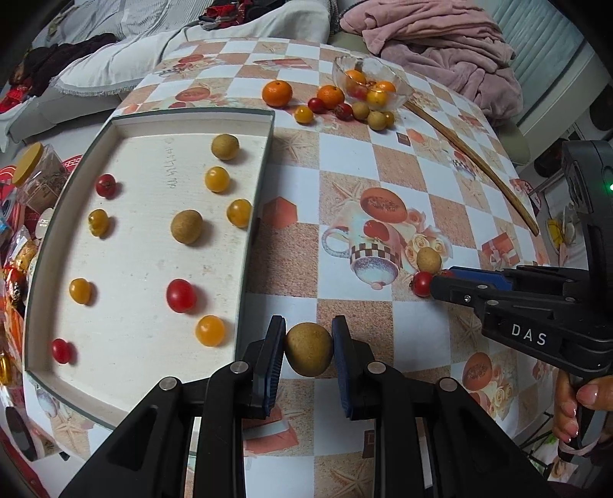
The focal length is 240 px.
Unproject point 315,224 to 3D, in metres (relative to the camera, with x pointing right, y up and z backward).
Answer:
(0.005, 0.032, -0.201)

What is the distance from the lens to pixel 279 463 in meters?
0.126

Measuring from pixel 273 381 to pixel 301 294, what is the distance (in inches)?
4.06

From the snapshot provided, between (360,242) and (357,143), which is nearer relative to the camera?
(360,242)

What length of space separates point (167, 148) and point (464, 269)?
30.7cm

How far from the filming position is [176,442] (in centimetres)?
4.6

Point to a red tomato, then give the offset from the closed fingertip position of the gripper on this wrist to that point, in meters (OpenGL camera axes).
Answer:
(421, 283), offset (0.096, 0.016, -0.053)

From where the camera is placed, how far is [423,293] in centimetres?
18.5

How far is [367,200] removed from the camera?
22.1 centimetres

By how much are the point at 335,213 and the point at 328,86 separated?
18.9cm

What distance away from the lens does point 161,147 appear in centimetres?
19.7

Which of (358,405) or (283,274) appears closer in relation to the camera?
(358,405)

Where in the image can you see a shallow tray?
[260, 161]

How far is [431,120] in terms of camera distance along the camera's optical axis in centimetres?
30.7

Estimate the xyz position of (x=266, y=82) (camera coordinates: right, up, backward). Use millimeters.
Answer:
(-63, 263, -271)

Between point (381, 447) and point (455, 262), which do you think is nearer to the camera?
point (381, 447)

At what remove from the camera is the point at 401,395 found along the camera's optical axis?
0.201ft

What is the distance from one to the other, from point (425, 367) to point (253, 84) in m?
0.405

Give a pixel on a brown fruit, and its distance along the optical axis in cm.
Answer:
(308,349), 9.9 cm

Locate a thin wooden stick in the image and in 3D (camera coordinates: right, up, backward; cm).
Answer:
(471, 153), at (27.4, 18.3, -29.8)

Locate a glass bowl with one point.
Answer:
(402, 89)

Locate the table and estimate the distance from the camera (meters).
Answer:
(383, 214), 0.219 meters

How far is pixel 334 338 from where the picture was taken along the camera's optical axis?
0.104 m
